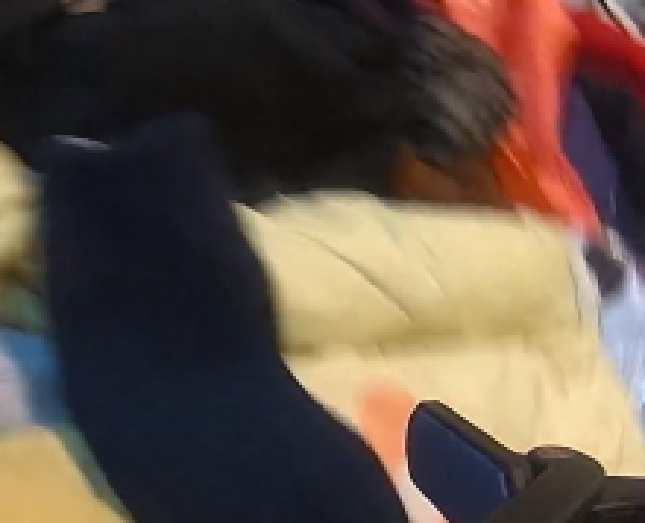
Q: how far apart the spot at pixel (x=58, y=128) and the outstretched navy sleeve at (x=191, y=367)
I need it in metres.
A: approximately 0.089 metres
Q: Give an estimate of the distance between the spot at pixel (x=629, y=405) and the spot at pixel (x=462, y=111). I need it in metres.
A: approximately 0.255 metres
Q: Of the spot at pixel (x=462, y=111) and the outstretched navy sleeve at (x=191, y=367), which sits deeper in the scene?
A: the spot at pixel (x=462, y=111)
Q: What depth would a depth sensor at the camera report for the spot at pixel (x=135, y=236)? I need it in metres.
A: approximately 0.193 metres
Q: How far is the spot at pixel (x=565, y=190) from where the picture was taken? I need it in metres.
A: approximately 0.699 metres
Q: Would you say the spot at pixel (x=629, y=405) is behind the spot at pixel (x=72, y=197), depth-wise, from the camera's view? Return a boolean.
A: true
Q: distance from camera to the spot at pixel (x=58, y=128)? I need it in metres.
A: approximately 0.216 metres
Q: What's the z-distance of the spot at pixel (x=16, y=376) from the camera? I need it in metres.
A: approximately 0.170 metres
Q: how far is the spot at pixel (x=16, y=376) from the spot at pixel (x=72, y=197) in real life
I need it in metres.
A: approximately 0.051 metres
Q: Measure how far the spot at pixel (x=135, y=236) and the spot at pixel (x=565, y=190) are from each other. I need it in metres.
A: approximately 0.590 metres
